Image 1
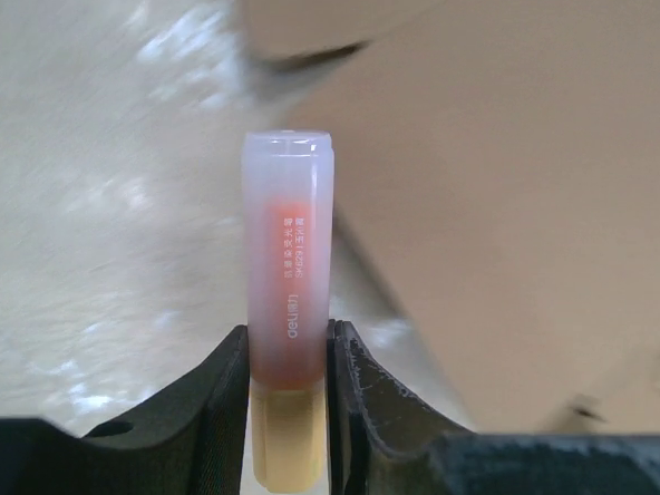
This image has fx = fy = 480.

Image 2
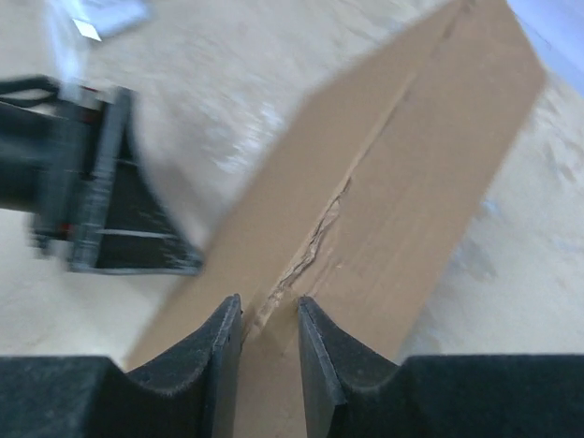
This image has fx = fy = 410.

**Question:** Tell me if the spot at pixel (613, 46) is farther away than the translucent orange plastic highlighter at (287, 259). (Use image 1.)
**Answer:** yes

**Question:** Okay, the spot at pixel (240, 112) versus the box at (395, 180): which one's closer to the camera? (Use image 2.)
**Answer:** the box at (395, 180)

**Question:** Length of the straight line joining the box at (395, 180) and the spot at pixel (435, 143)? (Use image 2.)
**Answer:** ~2.5 cm

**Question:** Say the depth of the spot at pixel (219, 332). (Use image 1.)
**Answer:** ~21.7 cm

